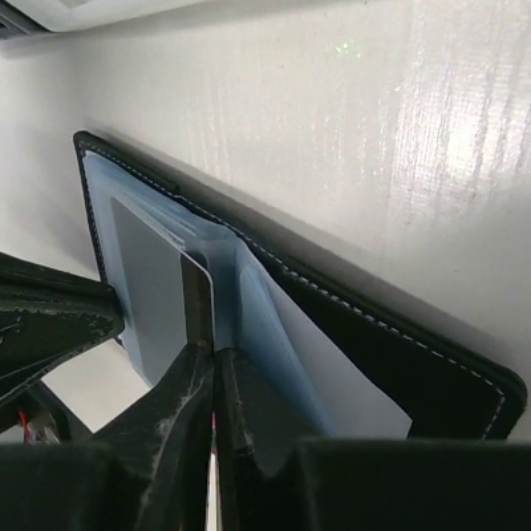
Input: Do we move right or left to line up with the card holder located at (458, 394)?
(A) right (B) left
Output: (A)
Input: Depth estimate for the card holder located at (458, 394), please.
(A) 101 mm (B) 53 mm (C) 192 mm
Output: (A)
